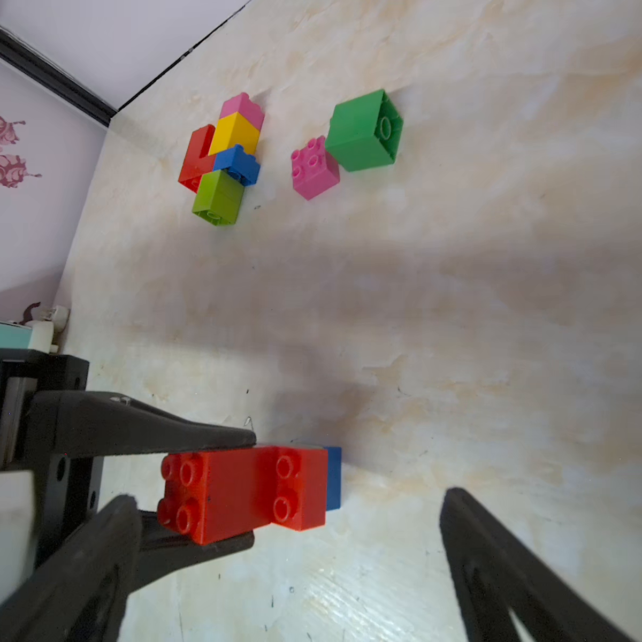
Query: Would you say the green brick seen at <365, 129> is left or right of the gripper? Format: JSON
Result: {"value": "right"}
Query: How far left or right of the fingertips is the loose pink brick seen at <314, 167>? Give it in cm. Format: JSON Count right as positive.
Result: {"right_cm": 1.6}
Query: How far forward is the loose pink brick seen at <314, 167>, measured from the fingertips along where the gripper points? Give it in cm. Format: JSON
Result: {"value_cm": 22.2}
